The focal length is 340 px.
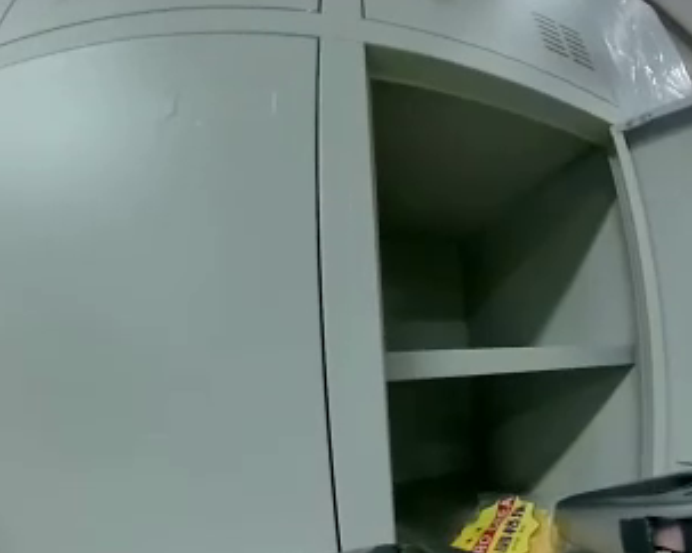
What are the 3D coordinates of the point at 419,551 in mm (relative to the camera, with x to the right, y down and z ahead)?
(20, 80, 78)

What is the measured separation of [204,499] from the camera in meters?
0.132

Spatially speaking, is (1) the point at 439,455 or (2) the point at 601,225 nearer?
(2) the point at 601,225

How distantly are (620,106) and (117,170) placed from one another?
0.415 m

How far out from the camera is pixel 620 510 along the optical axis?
0.104m

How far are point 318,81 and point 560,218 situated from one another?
1.129 ft

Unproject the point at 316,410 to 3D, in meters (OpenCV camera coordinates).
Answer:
(-0.015, 0.062, 0.154)

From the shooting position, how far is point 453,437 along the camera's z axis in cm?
55.1

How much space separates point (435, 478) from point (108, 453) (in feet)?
1.810

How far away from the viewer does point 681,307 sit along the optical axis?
8.30 inches

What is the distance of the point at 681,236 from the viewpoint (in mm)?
221

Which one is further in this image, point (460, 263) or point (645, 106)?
point (460, 263)

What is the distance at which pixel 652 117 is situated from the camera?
0.240 metres

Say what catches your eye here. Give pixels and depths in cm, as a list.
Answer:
- shut locker door (126, 348): 14.7 cm

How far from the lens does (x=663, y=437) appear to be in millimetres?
197

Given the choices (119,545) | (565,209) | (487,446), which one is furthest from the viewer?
(487,446)

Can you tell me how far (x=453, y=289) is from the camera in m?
0.621

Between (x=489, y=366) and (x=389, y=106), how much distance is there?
0.242 meters
